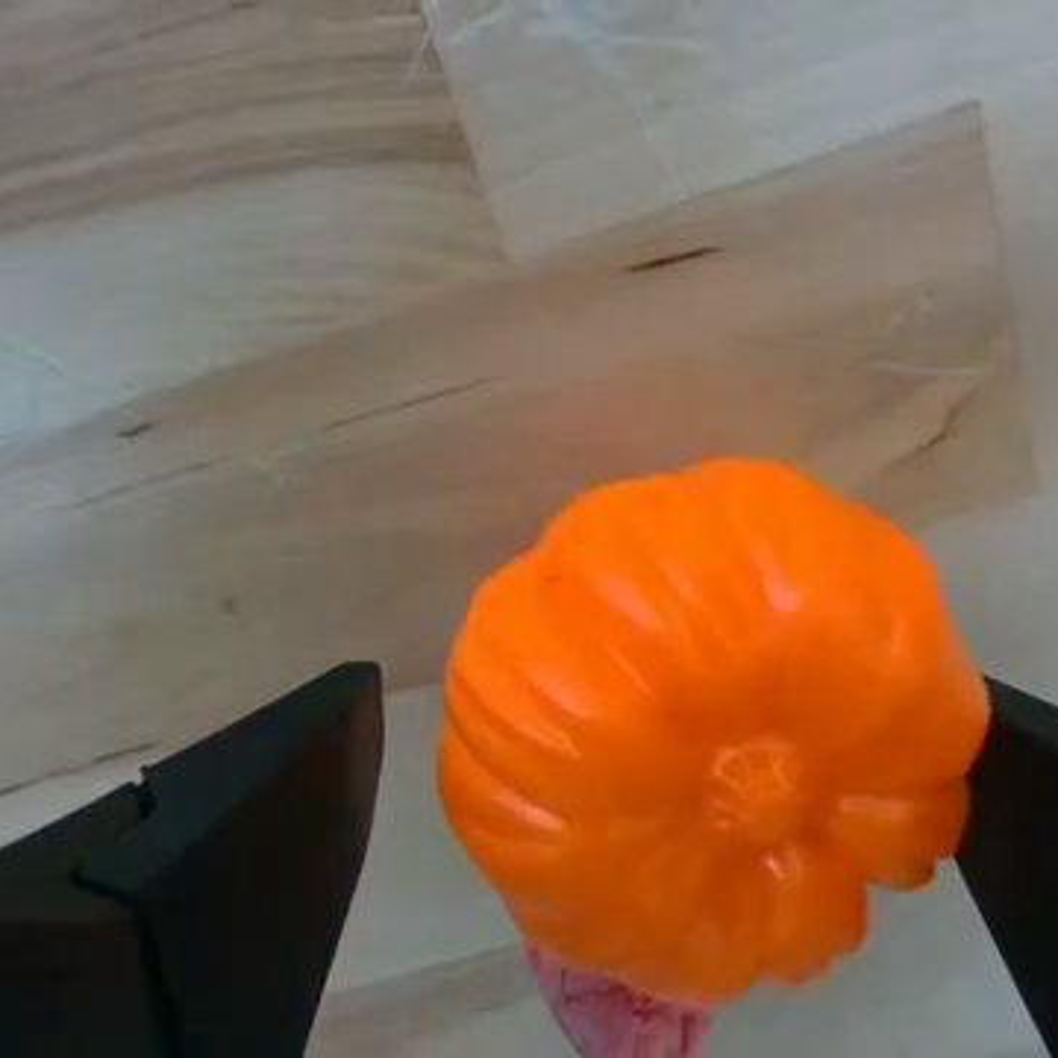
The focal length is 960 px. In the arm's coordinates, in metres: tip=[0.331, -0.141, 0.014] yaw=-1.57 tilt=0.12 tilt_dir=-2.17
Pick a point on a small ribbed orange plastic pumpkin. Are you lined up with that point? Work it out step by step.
Small ribbed orange plastic pumpkin: at (715, 724)
Where the gripper would land: (657, 703)
Offset right in the image ≈ 0.000 m
Offset up in the image ≈ 0.015 m (measured in the arm's xy plane; from this camera angle, the point appears below the landing spot)
Image right, in the arm's axes = (cos(yaw), sin(yaw)) = (cos(-1.57), sin(-1.57)) = (0.001, -1.000)
Image up, in the arm's axes = (-sin(yaw), cos(yaw)) = (1.000, 0.001)
Move = offset right × image right + offset up × image up = 0.000 × (0.001, -1.000) + 0.015 × (1.000, 0.001) = (0.015, 0.000) m
Goal = tip + move = (0.331, -0.141) + (0.015, 0.000) = (0.346, -0.141) m
Distance to move = √(0.015² + 0.000²) = 0.015 m
Lined up (within 0.02 m)? 0.015 < 0.02, so yes
